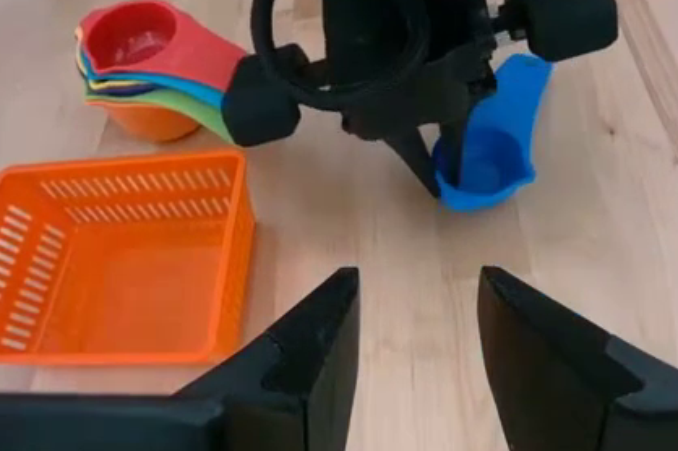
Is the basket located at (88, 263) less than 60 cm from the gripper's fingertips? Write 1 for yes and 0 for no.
1
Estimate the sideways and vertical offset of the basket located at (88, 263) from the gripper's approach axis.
left: 18.6 cm / down: 9.6 cm
